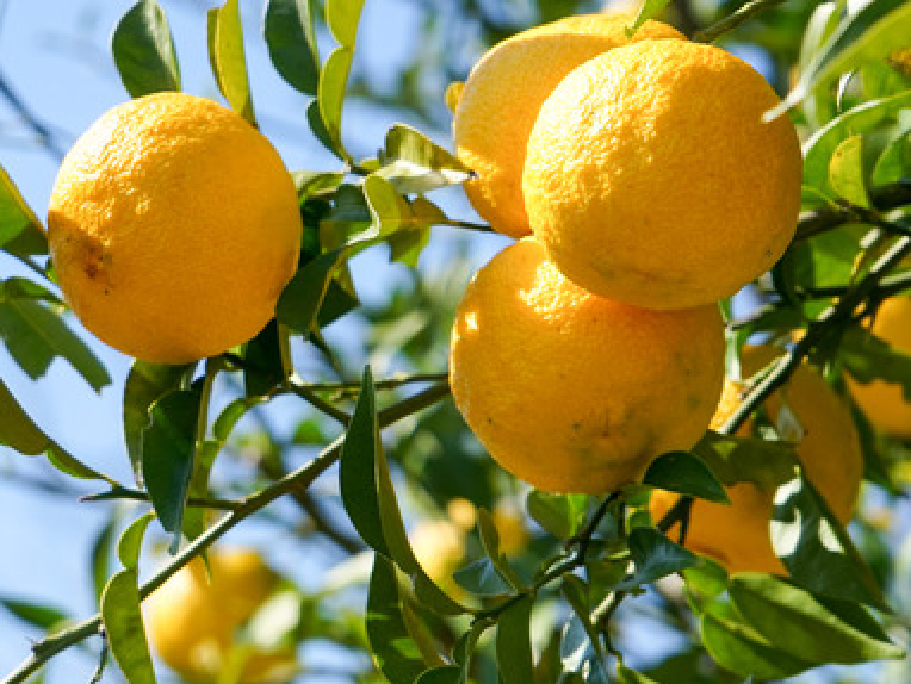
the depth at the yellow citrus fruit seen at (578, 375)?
Approx. 71.2 cm.
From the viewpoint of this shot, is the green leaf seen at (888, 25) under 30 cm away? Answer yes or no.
No.
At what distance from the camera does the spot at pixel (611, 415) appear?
Approx. 71.3 cm.
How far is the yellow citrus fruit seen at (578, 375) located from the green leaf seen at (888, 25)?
Approx. 17.2 cm.
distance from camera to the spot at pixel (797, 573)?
Approx. 76.1 cm.
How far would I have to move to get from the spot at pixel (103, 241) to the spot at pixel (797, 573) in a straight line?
Approx. 23.1 cm.
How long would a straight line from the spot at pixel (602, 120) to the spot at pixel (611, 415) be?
Approx. 8.9 cm.
